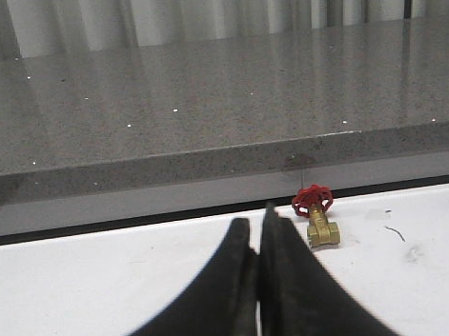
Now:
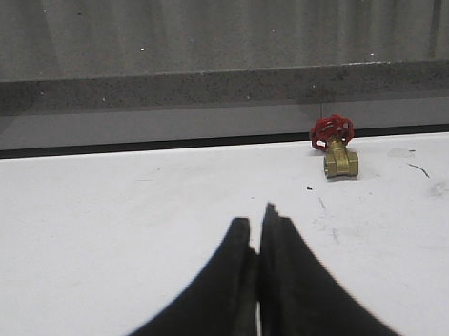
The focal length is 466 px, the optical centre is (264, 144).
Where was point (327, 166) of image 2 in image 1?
[310, 236]
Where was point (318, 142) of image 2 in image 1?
[301, 208]
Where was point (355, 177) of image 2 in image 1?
[336, 245]
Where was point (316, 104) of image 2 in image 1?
[296, 172]
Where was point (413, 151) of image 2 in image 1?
[389, 212]
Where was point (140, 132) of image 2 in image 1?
[132, 210]
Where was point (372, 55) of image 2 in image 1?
[345, 123]
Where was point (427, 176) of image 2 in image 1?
[403, 240]
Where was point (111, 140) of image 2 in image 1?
[104, 219]
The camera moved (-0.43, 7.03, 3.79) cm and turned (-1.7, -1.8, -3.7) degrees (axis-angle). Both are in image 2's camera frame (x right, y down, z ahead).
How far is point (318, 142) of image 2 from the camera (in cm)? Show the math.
In image 1: (301, 208)
Lens distortion: small
Corrected for the turn = (301, 208) rotated by (1.7, 1.8, 3.7) degrees = (312, 197)
Disparity in y = 197 - 142 = 55 px
Pixels from centre = 197 - 144 = 53 px
Depth = (focal length * move down - pixels from centre * move ahead) / disparity = (466 * 7.03 - 53 * 3.79) / 55 = (3275.98 - 200.87) / 55 = 3075.11 / 55 = 55.9 cm
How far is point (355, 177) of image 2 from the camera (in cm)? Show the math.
In image 1: (336, 245)
Lens distortion: small
Corrected for the turn = (336, 245) rotated by (1.7, 1.8, 3.7) degrees = (344, 236)
Disparity in y = 236 - 177 = 59 px
Pixels from centre = 236 - 144 = 92 px
Depth = (focal length * move down - pixels from centre * move ahead) / disparity = (466 * 7.03 - 92 * 3.79) / 59 = (3275.98 - 348.68) / 59 = 2927.3 / 59 = 49.6 cm
